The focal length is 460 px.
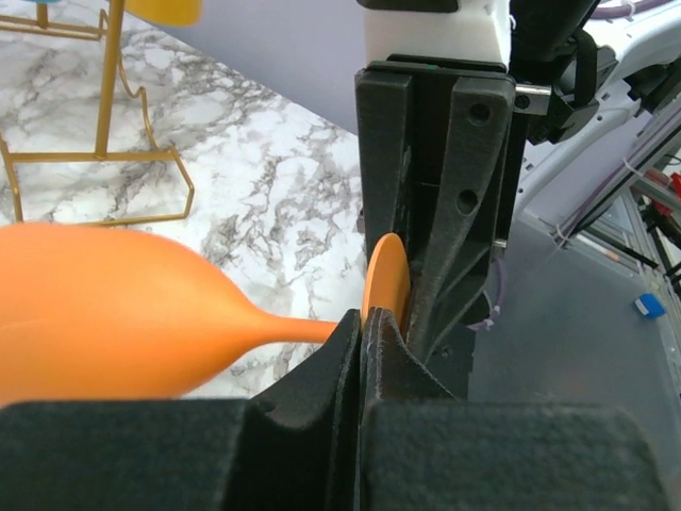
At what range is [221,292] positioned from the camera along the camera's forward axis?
0.592 feet

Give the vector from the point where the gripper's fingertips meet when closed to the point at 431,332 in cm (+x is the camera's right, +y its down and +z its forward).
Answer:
(3.1, 1.3, 4.6)

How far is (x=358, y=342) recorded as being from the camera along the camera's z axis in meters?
0.11

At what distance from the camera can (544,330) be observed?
0.65 meters

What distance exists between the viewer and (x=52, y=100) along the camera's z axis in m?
0.58

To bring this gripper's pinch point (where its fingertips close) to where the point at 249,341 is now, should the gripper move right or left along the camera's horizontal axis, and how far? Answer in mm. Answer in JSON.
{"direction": "left", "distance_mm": 42}

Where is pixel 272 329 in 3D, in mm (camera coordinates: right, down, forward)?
(-25, 28, 179)

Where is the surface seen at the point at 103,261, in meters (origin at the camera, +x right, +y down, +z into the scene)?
(-0.085, 0.002, 0.176)

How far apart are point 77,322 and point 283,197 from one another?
47.1 centimetres

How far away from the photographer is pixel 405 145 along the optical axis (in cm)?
18.3

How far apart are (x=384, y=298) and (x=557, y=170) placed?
16.20 inches

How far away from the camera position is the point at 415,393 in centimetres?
8.0

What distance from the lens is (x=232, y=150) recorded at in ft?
2.11

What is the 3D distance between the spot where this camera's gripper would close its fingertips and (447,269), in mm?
49

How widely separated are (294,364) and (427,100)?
0.35m

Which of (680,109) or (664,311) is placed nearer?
(680,109)

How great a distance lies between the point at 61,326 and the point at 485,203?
166 mm

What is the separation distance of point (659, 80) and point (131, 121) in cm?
60.4

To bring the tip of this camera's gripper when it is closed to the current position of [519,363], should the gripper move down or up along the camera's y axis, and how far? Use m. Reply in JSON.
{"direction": "down", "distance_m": 0.123}

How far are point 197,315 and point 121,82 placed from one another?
0.59 metres

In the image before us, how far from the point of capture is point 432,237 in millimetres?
181

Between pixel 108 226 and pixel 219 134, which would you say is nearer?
pixel 108 226

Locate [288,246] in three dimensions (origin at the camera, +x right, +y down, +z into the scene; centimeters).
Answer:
(-6.1, -1.1, 57.1)

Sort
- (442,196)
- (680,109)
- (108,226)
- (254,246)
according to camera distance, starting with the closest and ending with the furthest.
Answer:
(442,196), (108,226), (254,246), (680,109)

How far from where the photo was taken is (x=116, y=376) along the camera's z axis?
166 millimetres

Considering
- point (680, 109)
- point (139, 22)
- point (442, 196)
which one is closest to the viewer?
point (442, 196)

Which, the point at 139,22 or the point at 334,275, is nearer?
the point at 334,275
